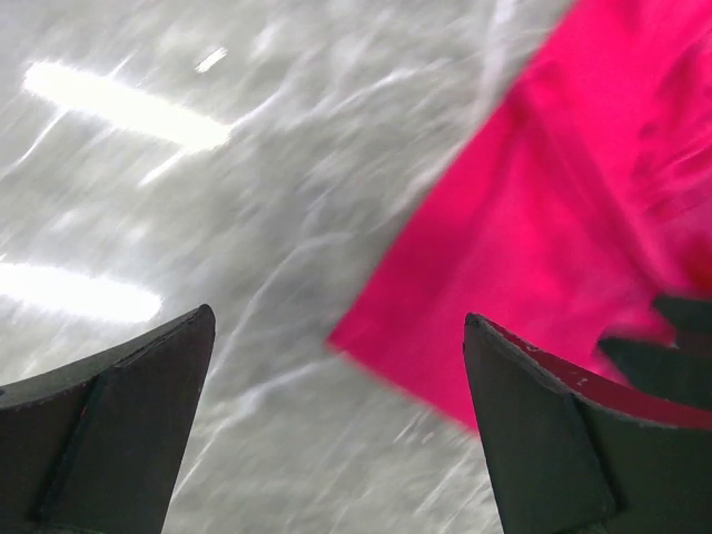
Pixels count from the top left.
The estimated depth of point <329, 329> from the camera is 25.3 cm.
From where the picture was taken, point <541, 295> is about 27.2 cm away.
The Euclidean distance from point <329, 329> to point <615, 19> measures 24.4 cm.
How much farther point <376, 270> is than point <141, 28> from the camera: 5.3 cm.
